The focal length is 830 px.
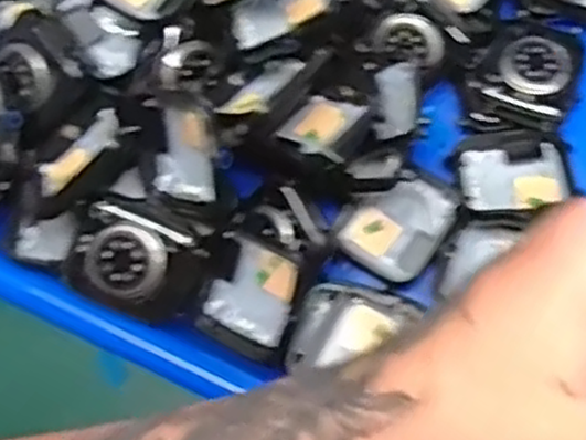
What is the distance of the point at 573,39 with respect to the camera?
30.9 cm

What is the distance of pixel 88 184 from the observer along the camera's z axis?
296 millimetres

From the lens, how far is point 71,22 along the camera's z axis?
320 mm

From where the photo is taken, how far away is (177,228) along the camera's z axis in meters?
0.298

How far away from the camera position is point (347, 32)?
1.003 feet

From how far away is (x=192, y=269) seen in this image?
0.293m

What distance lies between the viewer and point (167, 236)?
293 mm

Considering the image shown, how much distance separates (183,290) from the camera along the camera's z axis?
295 mm

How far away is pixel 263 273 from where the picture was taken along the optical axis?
298 millimetres

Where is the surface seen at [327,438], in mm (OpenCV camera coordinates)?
(9, 50, 195)

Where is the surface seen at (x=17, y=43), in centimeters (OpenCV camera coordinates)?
(-9.6, -6.3, 31.9)

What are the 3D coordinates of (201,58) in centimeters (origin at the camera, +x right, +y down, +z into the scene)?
(-3.1, -5.8, 30.8)
